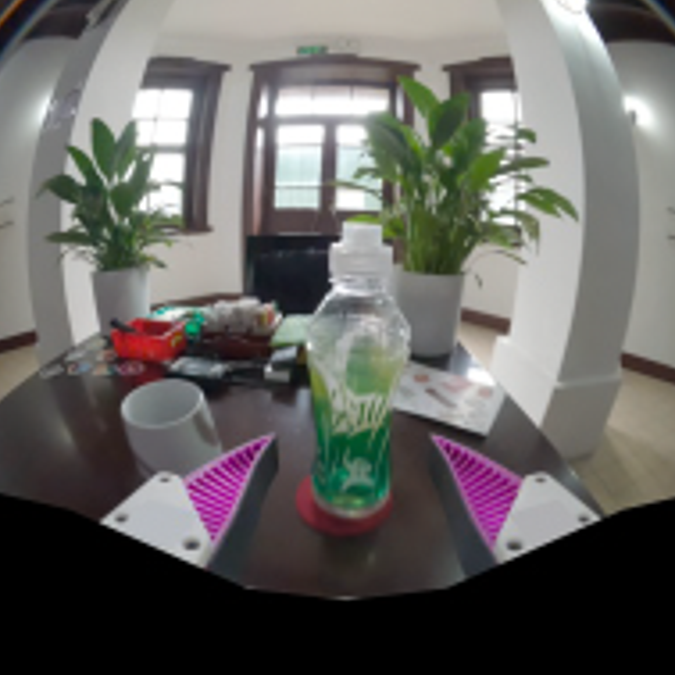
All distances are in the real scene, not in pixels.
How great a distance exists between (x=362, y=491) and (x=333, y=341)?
128mm

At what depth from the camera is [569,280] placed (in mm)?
885

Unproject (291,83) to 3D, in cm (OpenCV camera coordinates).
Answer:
(-57.7, -291.6, 268.8)

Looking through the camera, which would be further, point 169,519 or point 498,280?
point 498,280

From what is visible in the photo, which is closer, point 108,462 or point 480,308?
point 108,462

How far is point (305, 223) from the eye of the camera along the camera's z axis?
3.36 metres

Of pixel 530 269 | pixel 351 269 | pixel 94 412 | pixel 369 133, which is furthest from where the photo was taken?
pixel 530 269

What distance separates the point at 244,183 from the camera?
9.733 feet

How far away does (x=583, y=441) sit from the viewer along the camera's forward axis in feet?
3.42

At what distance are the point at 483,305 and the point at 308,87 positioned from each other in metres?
3.17

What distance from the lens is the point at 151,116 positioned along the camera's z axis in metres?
2.22

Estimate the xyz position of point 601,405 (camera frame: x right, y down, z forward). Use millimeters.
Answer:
(1159, 330, 969)

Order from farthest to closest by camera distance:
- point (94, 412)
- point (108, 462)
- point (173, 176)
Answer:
1. point (173, 176)
2. point (94, 412)
3. point (108, 462)

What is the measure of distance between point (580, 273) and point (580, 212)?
218 mm

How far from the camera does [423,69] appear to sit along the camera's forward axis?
2.33 meters

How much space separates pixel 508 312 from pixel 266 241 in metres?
2.54

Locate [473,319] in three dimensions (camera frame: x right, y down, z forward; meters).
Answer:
(1.450, -0.177, 3.120)

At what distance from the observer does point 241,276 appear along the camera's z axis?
3.34 m

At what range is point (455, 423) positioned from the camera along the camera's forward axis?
37.3cm

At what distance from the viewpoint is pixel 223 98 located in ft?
8.42

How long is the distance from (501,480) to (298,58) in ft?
12.32

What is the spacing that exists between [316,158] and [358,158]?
0.48 meters

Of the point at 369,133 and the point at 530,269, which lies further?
the point at 530,269
